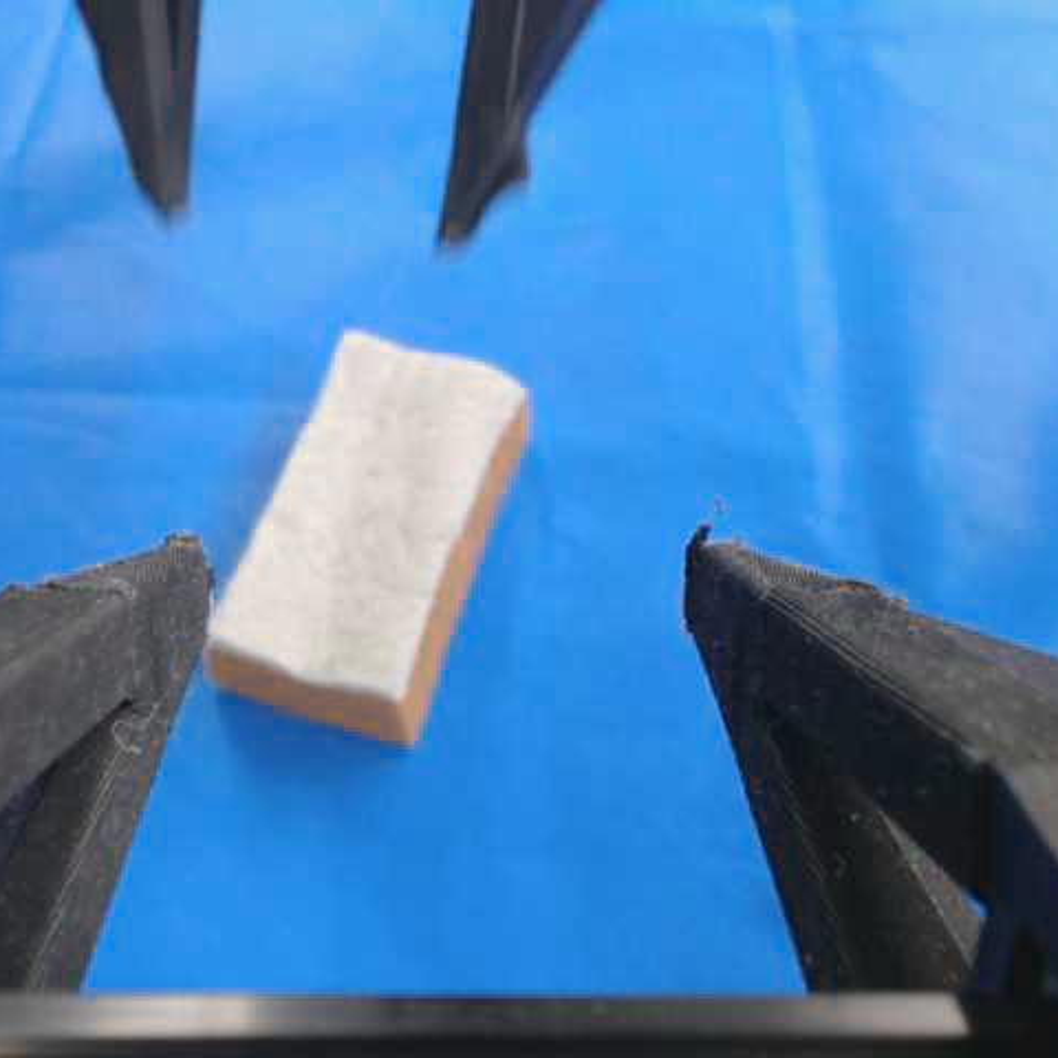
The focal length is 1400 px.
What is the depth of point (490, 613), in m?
0.382
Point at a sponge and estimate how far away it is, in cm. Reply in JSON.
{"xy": [371, 530], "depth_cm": 36.4}
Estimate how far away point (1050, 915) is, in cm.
8.8
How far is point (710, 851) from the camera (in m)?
0.346
